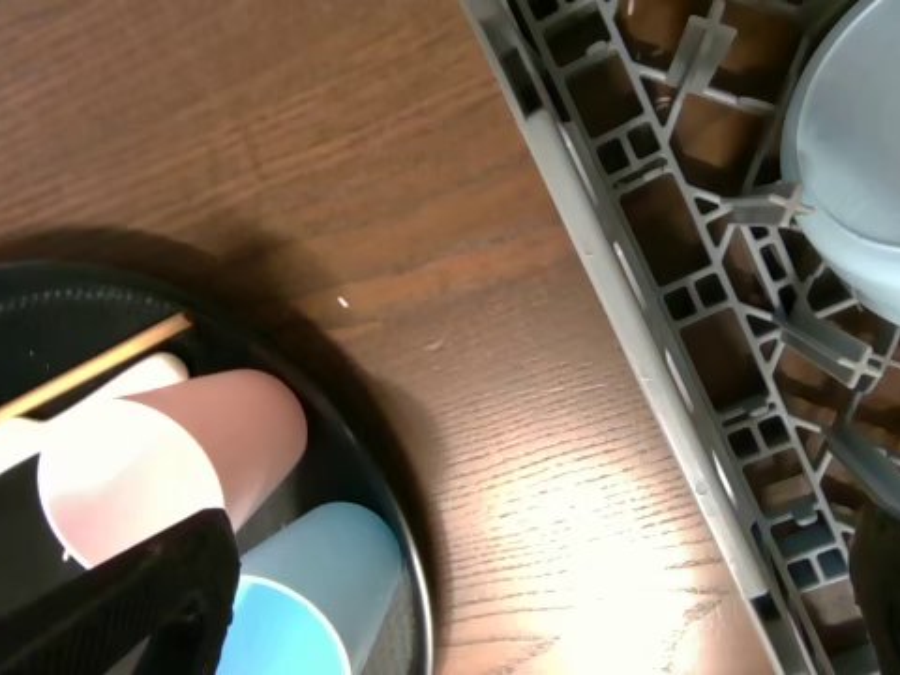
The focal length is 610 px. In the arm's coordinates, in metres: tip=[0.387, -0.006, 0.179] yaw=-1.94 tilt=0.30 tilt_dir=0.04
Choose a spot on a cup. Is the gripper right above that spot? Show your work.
Cup: at (182, 449)
Spot straight below the gripper: (594, 346)
Error right in the image ≈ -0.150 m
Error up in the image ≈ -0.029 m
Image right, in the arm's axes = (cos(yaw), sin(yaw)) = (cos(-1.94), sin(-1.94)) = (-0.361, -0.933)
Image up, in the arm's axes = (-sin(yaw), cos(yaw)) = (0.933, -0.361)
Move = error right × image right + error up × image up = -0.150 × (-0.361, -0.933) + (-0.029) × (0.933, -0.361) = (0.027, 0.150) m
Goal = tip + move = (0.387, -0.006) + (0.027, 0.150) = (0.414, 0.144) m
Length of the move = √(0.027² + 0.150²) = 0.152 m
Lined up (within 0.02 m)? 0.152 ≥ 0.02, so no
